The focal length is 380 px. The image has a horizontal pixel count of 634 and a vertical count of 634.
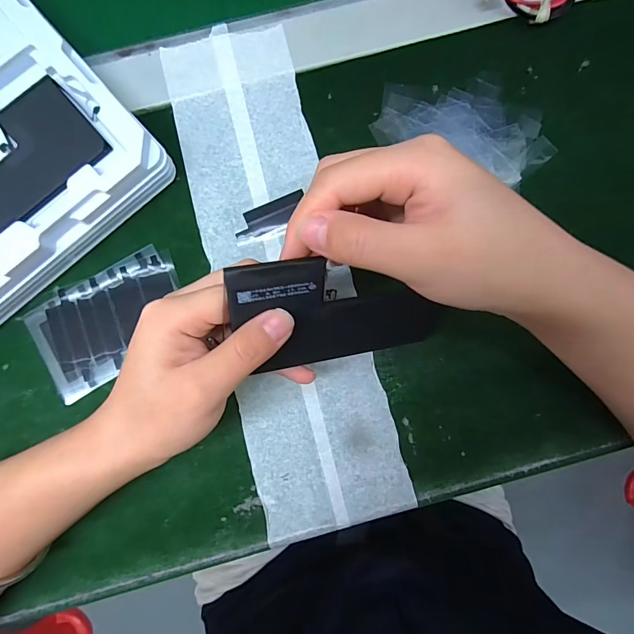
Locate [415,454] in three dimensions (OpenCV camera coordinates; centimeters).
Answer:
(6.2, 8.6, 23.7)

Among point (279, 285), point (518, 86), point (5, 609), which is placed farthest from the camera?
point (518, 86)

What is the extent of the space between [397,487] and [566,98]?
287 mm

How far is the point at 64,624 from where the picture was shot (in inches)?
34.89

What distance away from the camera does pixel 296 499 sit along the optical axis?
0.765 feet

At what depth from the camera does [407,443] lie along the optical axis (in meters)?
0.238

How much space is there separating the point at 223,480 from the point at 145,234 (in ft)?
0.550

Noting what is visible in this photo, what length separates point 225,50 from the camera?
26.7cm

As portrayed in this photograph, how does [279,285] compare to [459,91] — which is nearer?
[279,285]

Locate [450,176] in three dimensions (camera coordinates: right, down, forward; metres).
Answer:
(0.048, -0.050, 0.135)

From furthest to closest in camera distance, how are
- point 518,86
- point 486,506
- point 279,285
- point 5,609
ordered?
1. point 486,506
2. point 518,86
3. point 5,609
4. point 279,285

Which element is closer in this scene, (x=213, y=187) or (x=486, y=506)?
(x=213, y=187)

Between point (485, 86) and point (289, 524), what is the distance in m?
0.319

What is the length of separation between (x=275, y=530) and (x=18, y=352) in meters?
0.199

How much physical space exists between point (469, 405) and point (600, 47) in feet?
0.878

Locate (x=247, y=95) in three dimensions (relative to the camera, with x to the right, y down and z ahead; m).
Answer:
(-0.048, -0.154, 0.265)

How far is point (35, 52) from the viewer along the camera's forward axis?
0.237m

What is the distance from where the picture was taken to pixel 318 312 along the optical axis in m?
0.180

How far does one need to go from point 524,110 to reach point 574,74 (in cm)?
4.6

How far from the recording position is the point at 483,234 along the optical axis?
0.439ft

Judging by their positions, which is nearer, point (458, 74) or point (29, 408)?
point (29, 408)

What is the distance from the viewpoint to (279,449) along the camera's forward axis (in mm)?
237

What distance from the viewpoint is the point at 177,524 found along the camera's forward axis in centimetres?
23.1
